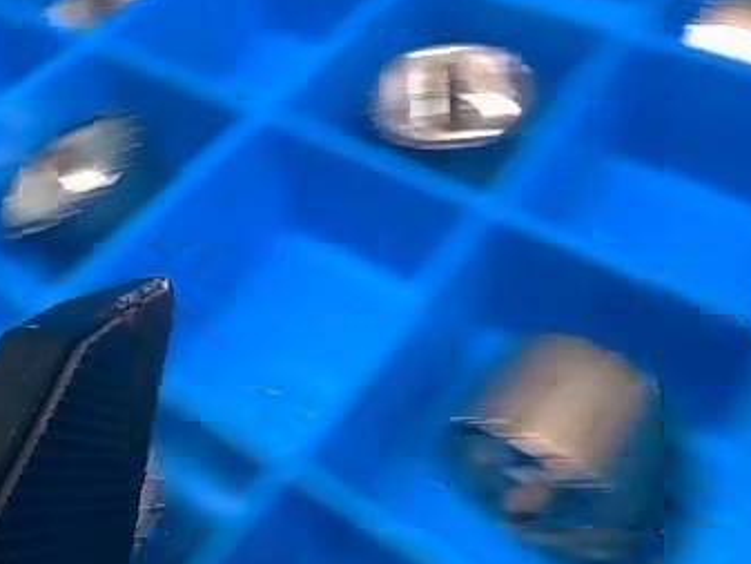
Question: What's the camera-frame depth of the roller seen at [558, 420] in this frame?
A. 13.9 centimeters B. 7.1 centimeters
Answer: A

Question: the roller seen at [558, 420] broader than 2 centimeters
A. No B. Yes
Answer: B

